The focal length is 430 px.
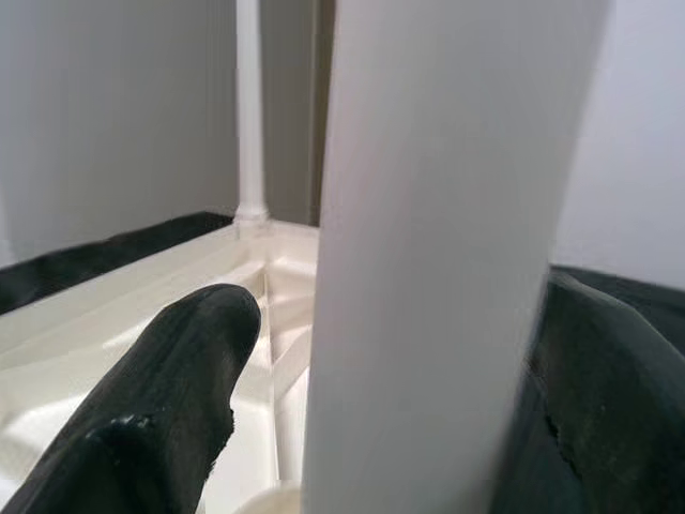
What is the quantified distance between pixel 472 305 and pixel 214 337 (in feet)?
0.146

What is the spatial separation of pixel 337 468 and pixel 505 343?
4.0 centimetres

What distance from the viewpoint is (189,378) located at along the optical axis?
6.6cm

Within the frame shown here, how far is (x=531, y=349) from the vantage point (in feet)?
0.262

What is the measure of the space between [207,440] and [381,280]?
39mm

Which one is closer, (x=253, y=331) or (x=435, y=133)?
(x=435, y=133)

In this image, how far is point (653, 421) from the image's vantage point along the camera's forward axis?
5.8 cm

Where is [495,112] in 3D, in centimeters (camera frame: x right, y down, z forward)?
(2.3, -2.0, 6.3)

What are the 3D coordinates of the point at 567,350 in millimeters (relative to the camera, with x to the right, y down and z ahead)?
(40, 18, 74)

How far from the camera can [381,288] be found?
0.234 ft

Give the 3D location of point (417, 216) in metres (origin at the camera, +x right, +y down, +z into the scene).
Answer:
(0.012, -0.005, 0.065)

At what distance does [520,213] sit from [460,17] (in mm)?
30

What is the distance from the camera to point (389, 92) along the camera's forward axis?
2.55 inches

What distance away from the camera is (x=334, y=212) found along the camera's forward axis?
7.4cm

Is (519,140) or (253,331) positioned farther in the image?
(253,331)

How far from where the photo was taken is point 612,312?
2.77 inches

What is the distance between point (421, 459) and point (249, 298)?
0.044 m

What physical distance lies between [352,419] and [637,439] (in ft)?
0.145

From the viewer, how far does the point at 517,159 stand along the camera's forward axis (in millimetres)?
65

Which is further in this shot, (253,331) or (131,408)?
(253,331)

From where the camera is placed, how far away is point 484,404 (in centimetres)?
7.7
